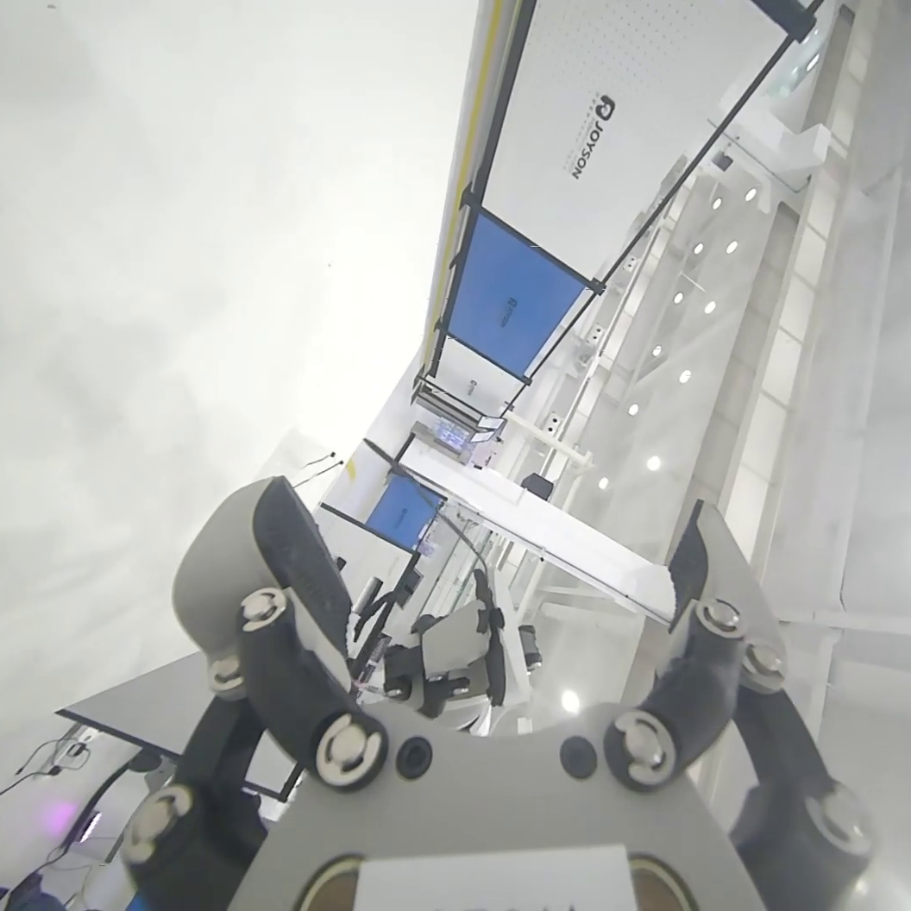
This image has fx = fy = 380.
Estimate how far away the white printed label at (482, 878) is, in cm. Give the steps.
Actual span ≈ 3.3 cm
Edge pixels: (359, 878), (630, 878)
Span in pixels = 630 − 359 = 271 px
Distance = focal length × actual span / span in pixels = 380 × 3.3 / 271 = 4.6 cm
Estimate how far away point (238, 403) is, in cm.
29.3
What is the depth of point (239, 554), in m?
0.084
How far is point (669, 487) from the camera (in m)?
3.844
